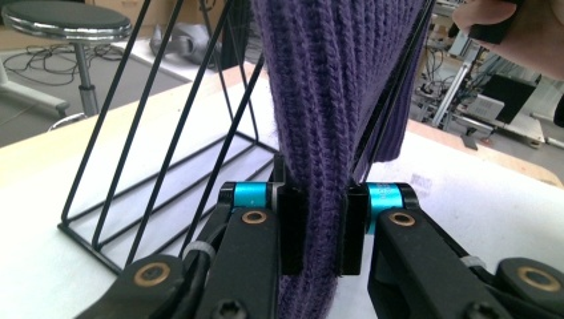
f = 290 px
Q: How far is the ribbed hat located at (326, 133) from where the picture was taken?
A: Somewhere near 79mm.
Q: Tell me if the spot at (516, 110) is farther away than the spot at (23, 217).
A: yep
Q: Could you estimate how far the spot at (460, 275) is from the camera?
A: 53mm, roughly.
